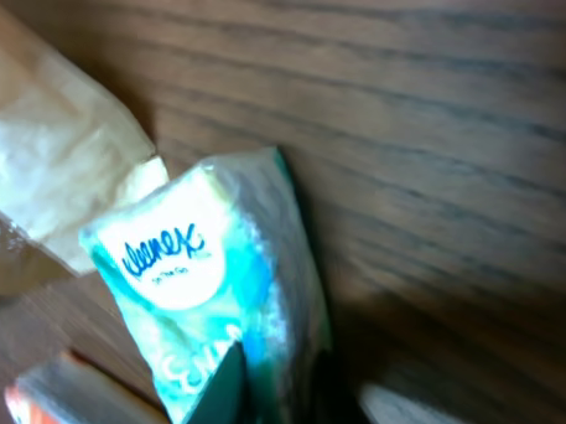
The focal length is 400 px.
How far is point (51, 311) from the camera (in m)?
0.184
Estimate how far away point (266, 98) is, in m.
0.090
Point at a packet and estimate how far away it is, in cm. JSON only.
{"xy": [201, 252], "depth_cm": 7.6}
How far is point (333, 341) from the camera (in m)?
0.097
